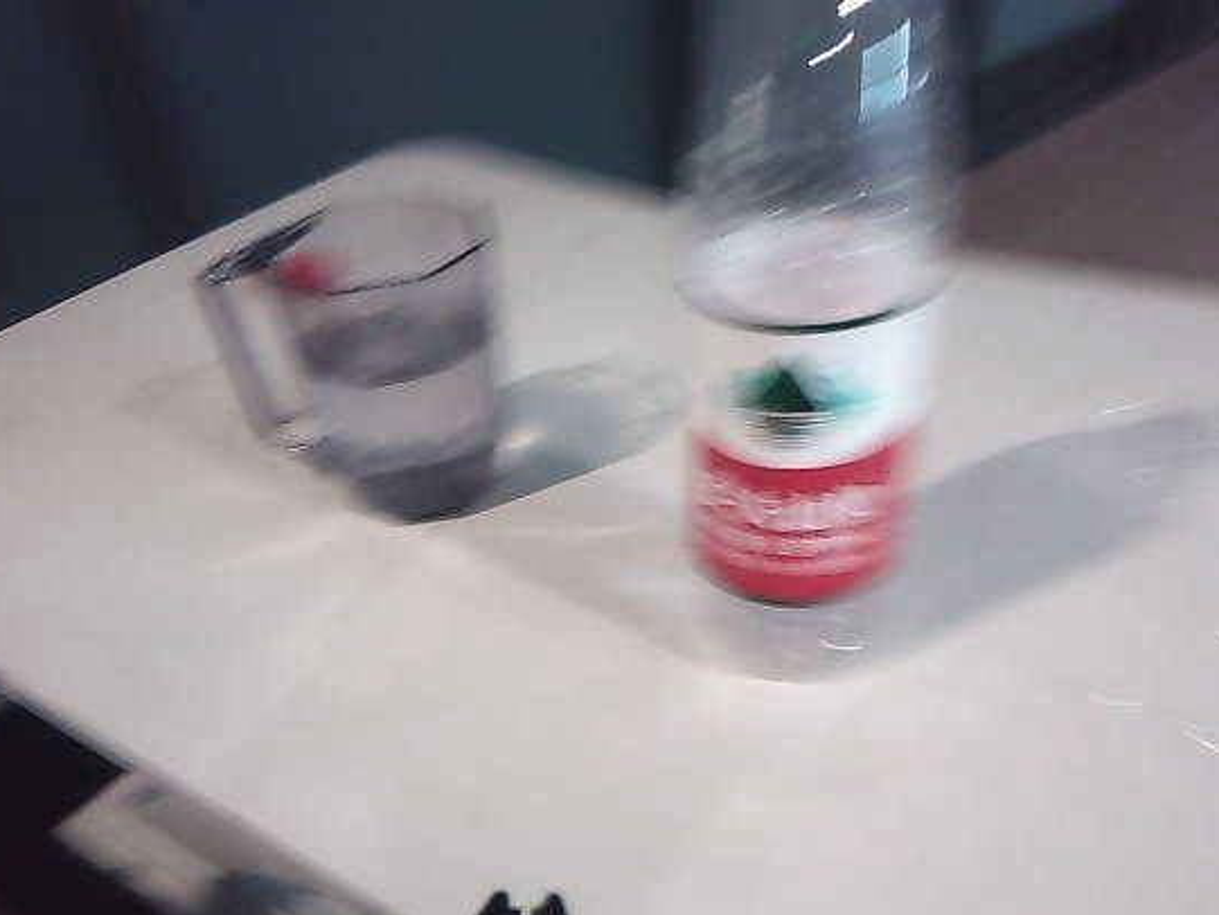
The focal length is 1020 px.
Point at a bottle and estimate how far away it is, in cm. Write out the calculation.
Position in the image: (823, 339)
Opposite edges: (685, 297), (933, 303)
Apparent size = √((933 − 685)² + (303 − 297)²) = 248 px
True size ≈ 6.1 cm
Distance from the camera = focal length × true size / apparent size = 1020 × 6.1 / 248 = 25.1 cm
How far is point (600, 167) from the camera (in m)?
1.854
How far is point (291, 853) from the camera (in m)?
0.294
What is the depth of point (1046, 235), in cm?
228.9
